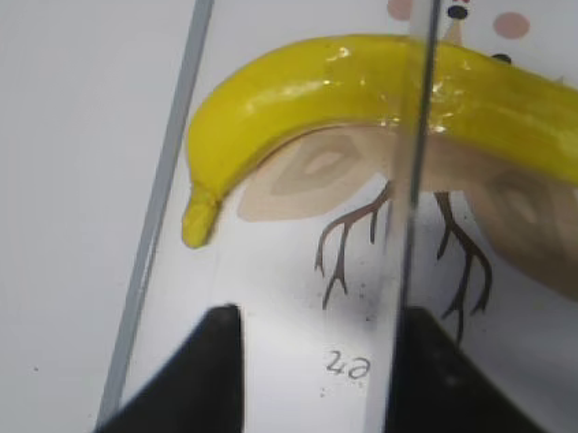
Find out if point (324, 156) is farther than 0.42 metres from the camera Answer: No.
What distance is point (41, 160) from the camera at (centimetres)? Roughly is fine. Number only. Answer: 30
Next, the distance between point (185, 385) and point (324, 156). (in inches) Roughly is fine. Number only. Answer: 7
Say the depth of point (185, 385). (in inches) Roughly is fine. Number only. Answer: 4
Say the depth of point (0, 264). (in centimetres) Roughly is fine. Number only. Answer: 30
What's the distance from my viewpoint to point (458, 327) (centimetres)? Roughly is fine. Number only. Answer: 11
